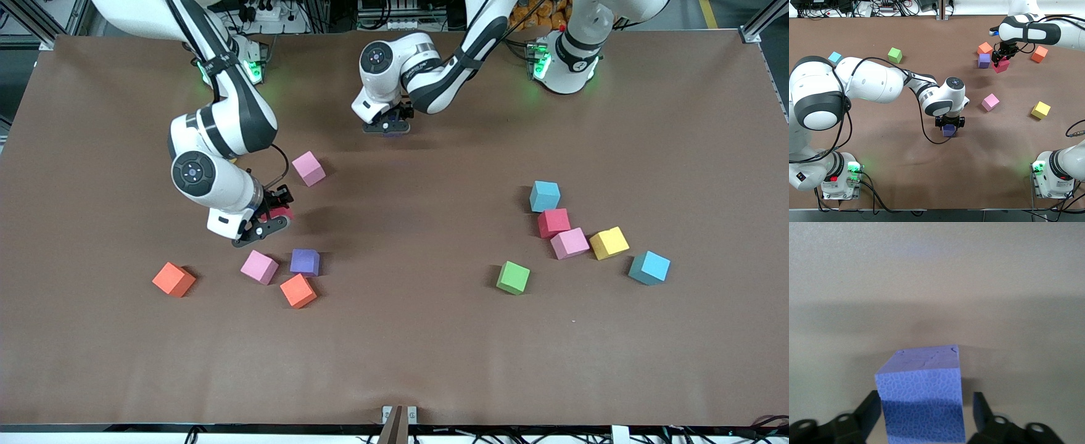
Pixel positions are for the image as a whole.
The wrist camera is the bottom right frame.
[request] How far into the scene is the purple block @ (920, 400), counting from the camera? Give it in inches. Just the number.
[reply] 4.8
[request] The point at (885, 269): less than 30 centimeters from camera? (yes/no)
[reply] Yes
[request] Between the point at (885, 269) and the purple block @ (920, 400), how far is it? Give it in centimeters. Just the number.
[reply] 11.1
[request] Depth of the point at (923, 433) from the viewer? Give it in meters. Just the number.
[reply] 0.129
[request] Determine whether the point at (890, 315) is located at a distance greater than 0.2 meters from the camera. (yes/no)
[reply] No
